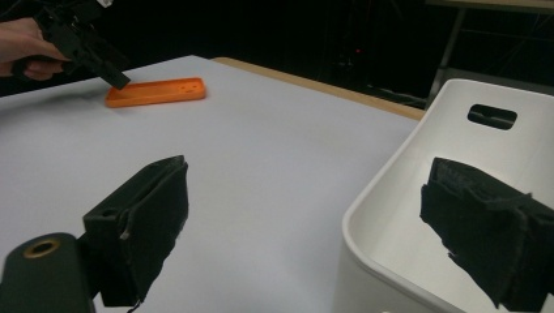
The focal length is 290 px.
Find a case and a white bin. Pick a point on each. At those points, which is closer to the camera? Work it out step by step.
Case: pixel (157, 91), depth ≈ 48.1 cm
White bin: pixel (457, 131), depth ≈ 30.9 cm
Comparison: 30.9 < 48.1
Answer: white bin
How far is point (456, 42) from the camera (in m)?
1.489
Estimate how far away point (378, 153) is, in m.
0.345
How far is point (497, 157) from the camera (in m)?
0.297
